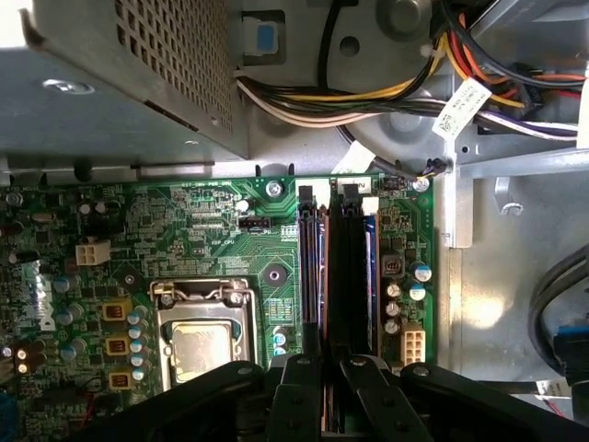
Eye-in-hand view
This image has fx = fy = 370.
Can you tell how far the processor socket is from the camera?
The camera sees the processor socket at a depth of 0.184 m.
Checking: how far is the power supply box @ (121,83) from my camera right now?
In camera coordinates, the power supply box @ (121,83) has a depth of 0.055 m.
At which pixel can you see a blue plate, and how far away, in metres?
There isn't a blue plate in this view.
